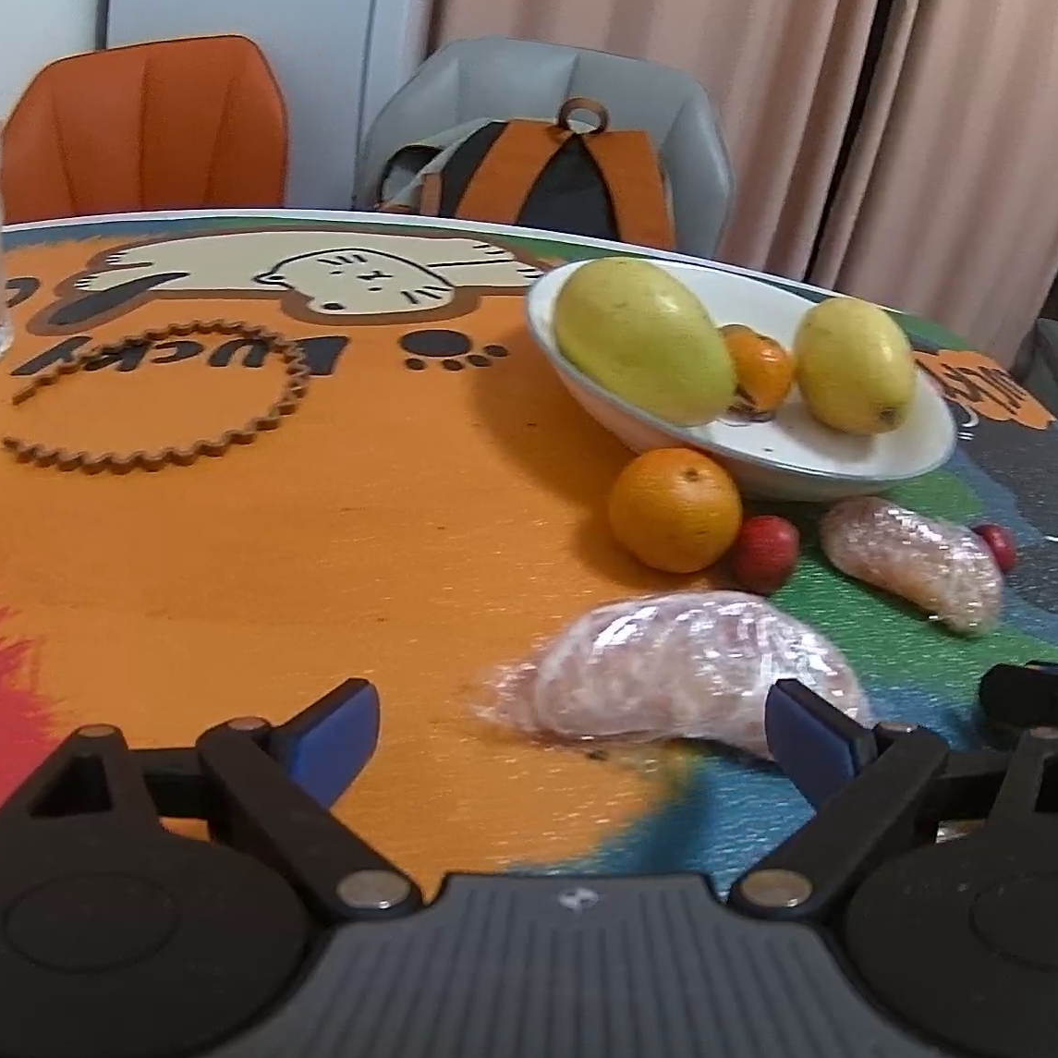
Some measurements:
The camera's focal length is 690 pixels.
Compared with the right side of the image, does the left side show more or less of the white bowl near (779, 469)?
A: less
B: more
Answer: A
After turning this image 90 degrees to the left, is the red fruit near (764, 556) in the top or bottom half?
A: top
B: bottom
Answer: A
